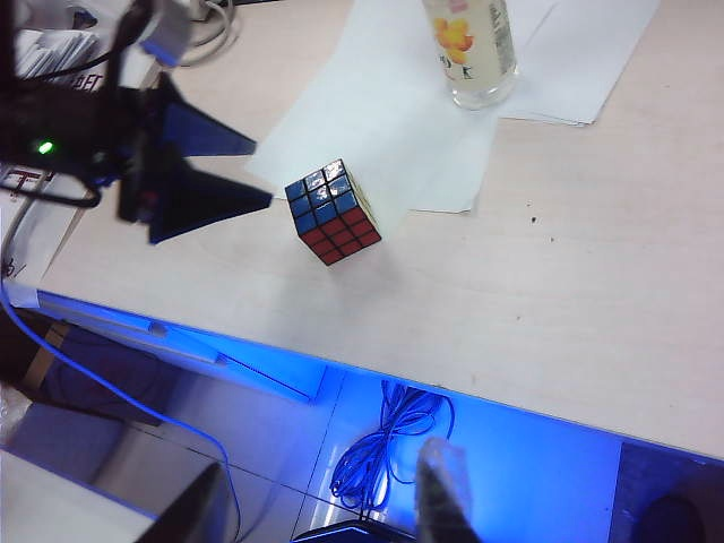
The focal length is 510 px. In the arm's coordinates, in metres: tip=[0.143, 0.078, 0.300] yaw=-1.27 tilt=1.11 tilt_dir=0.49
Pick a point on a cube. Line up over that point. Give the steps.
Cube: pixel (333, 217)
Going straight down, the gripper lands: below the picture
Offset right in the picture ≈ -0.108 m
Offset up in the picture ≈ 0.230 m
Picture right, in the arm's axes = (cos(yaw), sin(yaw)) = (cos(-1.27), sin(-1.27)) = (0.296, -0.955)
Picture up, in the arm's axes = (-sin(yaw), cos(yaw)) = (0.955, 0.296)
Move = offset right × picture right + offset up × picture up = -0.108 × (0.296, -0.955) + 0.230 × (0.955, 0.296) = (0.188, 0.171) m
Goal = tip + move = (0.143, 0.078) + (0.188, 0.171) = (0.331, 0.249) m
Distance to move = √(0.188² + 0.171²) = 0.254 m
Lined up to begin with (within 0.02 m)? 0.254 ≥ 0.02, so no
